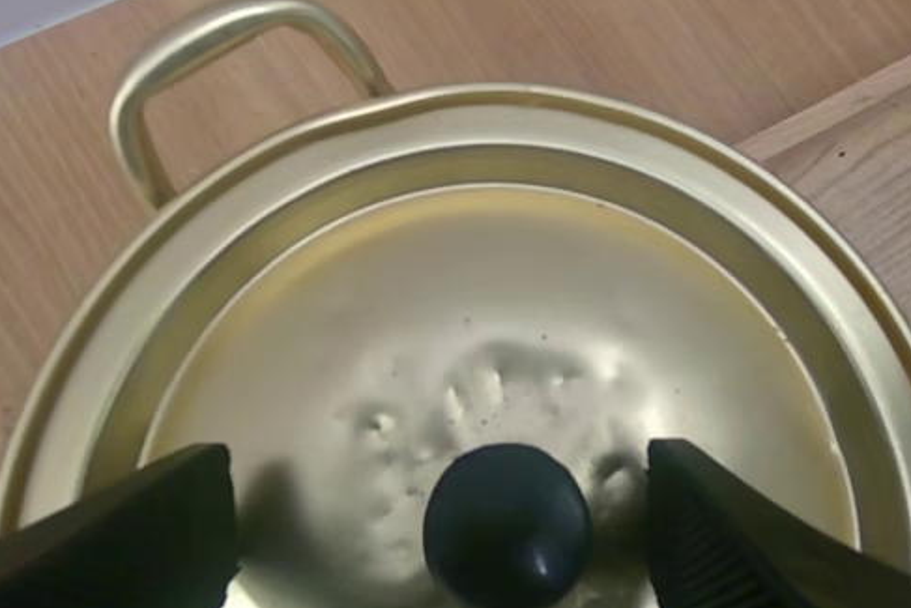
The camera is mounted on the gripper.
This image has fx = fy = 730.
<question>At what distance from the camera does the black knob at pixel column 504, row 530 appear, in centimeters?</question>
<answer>10 cm</answer>
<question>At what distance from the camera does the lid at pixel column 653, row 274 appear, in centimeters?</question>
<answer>15 cm</answer>
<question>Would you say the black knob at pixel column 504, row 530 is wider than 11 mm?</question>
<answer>Yes</answer>
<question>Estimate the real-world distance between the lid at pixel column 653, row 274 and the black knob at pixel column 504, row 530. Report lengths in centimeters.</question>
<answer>6 cm</answer>
